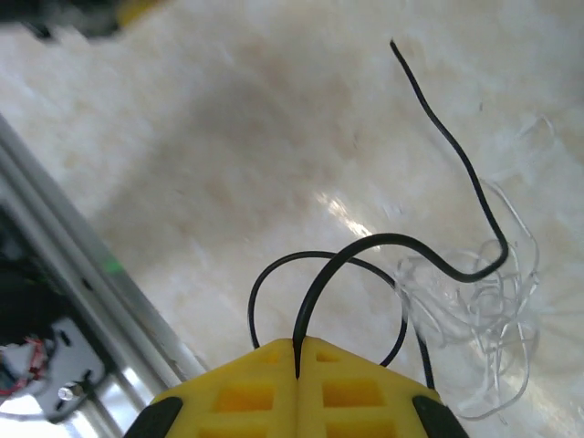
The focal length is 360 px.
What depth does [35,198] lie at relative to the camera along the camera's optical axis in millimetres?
326

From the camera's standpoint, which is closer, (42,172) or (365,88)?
(365,88)

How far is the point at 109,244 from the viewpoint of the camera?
0.289 m

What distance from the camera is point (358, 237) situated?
0.239m

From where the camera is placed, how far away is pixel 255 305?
0.253 metres

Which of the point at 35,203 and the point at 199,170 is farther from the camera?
the point at 35,203

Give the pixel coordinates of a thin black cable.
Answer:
[392, 236]

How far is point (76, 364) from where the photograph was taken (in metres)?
0.278

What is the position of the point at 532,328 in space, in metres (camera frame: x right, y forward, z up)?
(0.141, 0.208, -0.062)

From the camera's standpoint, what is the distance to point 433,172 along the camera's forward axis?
23.0 cm

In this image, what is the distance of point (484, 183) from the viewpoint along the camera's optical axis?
0.222m

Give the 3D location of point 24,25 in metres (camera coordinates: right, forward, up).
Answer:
(-0.097, 0.129, 0.072)

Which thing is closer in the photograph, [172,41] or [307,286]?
[307,286]

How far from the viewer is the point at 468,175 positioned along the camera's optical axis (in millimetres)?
225

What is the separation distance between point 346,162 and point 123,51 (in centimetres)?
21.7

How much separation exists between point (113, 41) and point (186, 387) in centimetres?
33.4

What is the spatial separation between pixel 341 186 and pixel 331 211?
18 millimetres

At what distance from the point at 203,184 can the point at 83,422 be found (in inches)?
8.32
